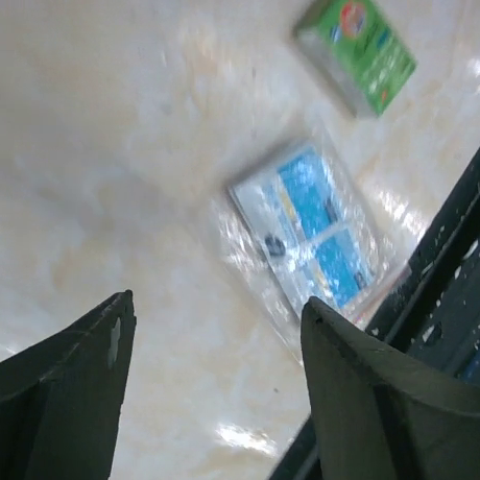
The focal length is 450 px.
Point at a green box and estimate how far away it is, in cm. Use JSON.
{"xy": [358, 52], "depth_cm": 21.3}
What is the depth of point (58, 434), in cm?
8.2
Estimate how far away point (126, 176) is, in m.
0.21
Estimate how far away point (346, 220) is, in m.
0.24
